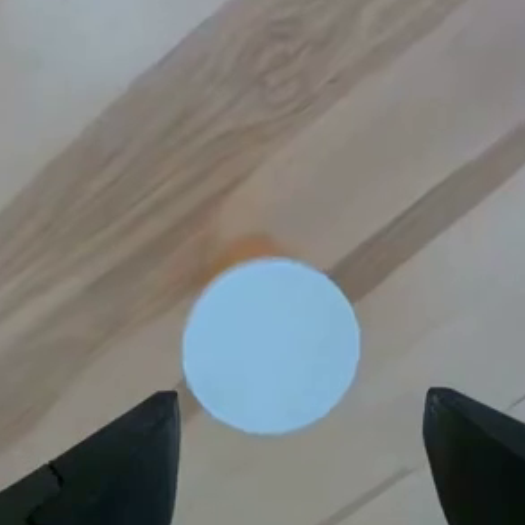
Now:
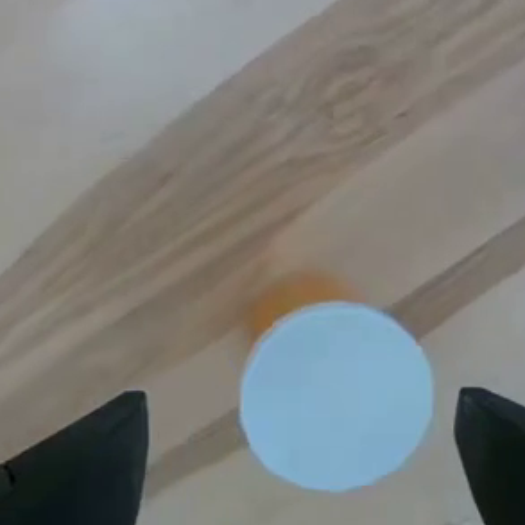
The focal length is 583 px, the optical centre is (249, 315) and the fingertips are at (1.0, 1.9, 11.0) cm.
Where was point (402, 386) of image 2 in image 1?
[327, 334]
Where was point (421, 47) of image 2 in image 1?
[347, 14]
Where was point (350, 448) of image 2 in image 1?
[286, 392]
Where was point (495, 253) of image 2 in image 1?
[428, 210]
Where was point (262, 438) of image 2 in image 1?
[204, 386]
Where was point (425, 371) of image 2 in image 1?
[347, 320]
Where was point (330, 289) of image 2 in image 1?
[275, 253]
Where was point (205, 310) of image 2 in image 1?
[160, 279]
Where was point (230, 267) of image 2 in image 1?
[180, 237]
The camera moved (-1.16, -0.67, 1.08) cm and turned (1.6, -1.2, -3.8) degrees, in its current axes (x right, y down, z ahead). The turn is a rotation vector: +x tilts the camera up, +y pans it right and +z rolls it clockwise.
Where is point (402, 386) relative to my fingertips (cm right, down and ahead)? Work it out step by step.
In image 1: (327, 334)
Lens distortion: small
With the camera's turn undone = (327, 334) rotated by (-1.6, 1.2, 3.8) degrees = (338, 356)
Shift in x = 338 - 402 = -64 px
Pixels from centre = 338 - 249 = 89 px
Depth = (focal length × move right - pixels from centre × move ahead) / shift = (583 × (-1.16) - 89 × 1.08) / (-64) = (-676.28 - 96.12) / (-64) = -772.4 / (-64) = 12.1 cm
Right of the camera = (x - centre x) × depth / focal length = (402 - 249) × 12.1 / 583 = 3.2 cm
Down from the camera = (y - centre y) × depth / focal length = (386 - 315) × 12.1 / 583 = 1.5 cm
From the fingertips = (right, down, depth) - fingertips = (3.2, 1.5, 12.1) - (1.0, 1.9, 11.0) = (2.2, -0.4, 1.1) cm
If I closed now, would that point be between the fingertips? maybe
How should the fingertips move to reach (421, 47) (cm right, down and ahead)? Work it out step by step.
In image 1: (347, 14)
Lens distortion: small
With the camera's turn undone = (347, 14) rotated by (-1.6, 1.2, 3.8) degrees = (377, 41)
Shift in x = 377 - 421 = -44 px
Pixels from centre = 377 - 249 = 128 px
Depth = (focal length × move right - pixels from centre × move ahead) / shift = (583 × (-1.16) - 128 × 1.08) / (-44) = (-676.28 - 138.24) / (-44) = -814.52 / (-44) = 18.5 cm
Right of the camera = (x - centre x) × depth / focal length = (421 - 249) × 18.5 / 583 = 5.5 cm
Down from the camera = (y - centre y) × depth / focal length = (47 - 315) × 18.5 / 583 = -8.5 cm
From the fingertips = (right, down, depth) - fingertips = (5.5, -8.5, 18.5) - (1.0, 1.9, 11.0) = (4.5, -10.4, 7.5) cm
If I closed now, would that point be between the fingertips? no
